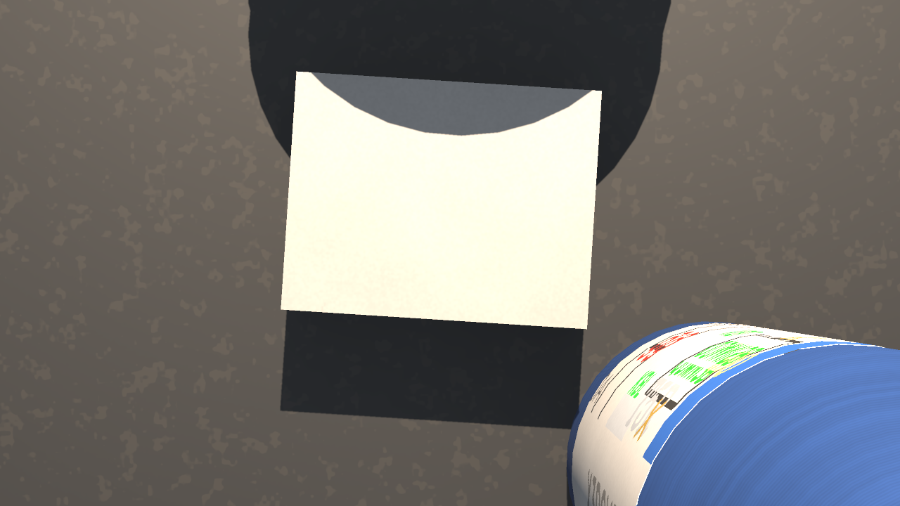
**Determine whether the block at (441, 200) is positioned at a distance of less than 0.1 metres from the camera. Answer yes or no.**
no

**Say whether the spot at (215, 47) is located less than 0.8 metres from the camera that shot this. Answer yes or no.**
yes

**Could you estimate how far the spot at (531, 273) is from the camera? [metres]**
approximately 0.301 metres

**What's the camera depth reading for the spot at (516, 365)? [metres]**
approximately 0.329 metres

**What depth would a depth sensor at the camera report for the spot at (676, 361)? [metres]**
approximately 0.262 metres

**Depth-wise, the spot at (588, 468) or the spot at (730, 372): which comes first?**
the spot at (730, 372)

